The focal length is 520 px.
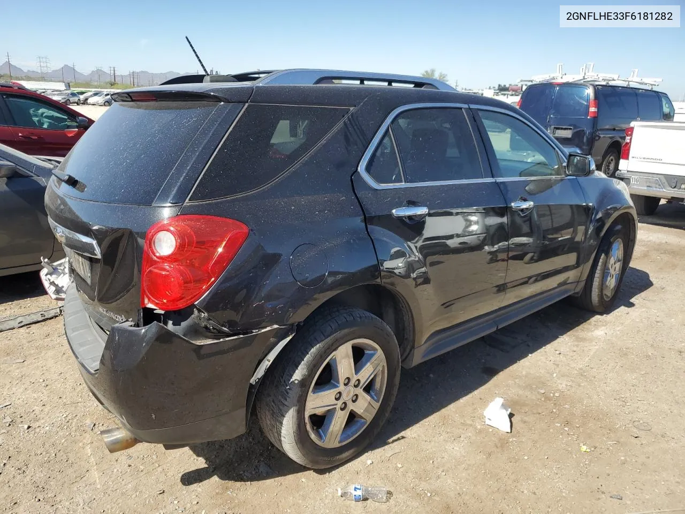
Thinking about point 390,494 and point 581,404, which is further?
point 581,404

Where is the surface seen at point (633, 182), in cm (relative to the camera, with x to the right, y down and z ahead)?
(470, -120, 836)

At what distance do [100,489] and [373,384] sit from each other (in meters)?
1.39

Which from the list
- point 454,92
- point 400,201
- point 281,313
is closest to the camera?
point 281,313

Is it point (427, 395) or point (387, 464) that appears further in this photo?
point (427, 395)

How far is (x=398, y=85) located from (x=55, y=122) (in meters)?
6.61

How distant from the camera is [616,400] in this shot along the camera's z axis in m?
3.29

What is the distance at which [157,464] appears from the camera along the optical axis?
8.63 feet

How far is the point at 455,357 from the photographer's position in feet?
12.5

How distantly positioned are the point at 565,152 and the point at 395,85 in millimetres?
1639

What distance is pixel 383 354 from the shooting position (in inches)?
104

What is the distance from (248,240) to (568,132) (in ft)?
31.9

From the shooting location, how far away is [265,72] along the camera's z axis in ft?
10.2

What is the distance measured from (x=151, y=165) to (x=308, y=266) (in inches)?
30.7

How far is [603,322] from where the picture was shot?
14.7 ft

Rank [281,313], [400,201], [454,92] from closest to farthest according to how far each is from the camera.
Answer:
1. [281,313]
2. [400,201]
3. [454,92]

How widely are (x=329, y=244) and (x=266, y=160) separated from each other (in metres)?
0.46

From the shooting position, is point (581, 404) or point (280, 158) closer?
point (280, 158)

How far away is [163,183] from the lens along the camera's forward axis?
6.79 ft

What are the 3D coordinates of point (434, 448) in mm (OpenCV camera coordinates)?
(495, 1032, 2797)

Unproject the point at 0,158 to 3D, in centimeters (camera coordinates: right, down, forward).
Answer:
(-294, -85, 446)

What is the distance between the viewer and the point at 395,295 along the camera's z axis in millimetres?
2695

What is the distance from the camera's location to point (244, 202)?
2125 mm
